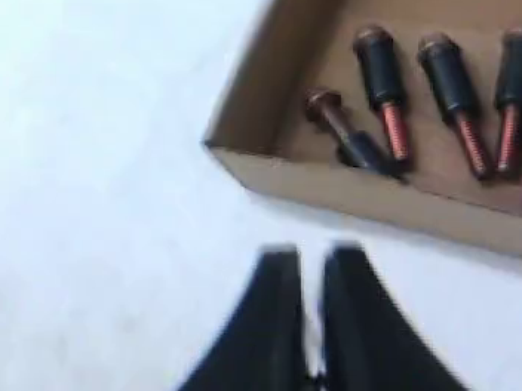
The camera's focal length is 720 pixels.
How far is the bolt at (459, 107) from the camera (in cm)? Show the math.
Real size ≈ 1.8 cm
Edge pixels: (441, 115), (478, 99)
Size in pixels = √((478 - 441)² + (115 - 99)²) = 40 px
Depth = focal length · real size / size in pixels = 720 · 1.8 / 40 = 32.4 cm
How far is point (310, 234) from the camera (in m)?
0.33
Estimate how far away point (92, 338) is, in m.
0.33
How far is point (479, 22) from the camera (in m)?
0.36
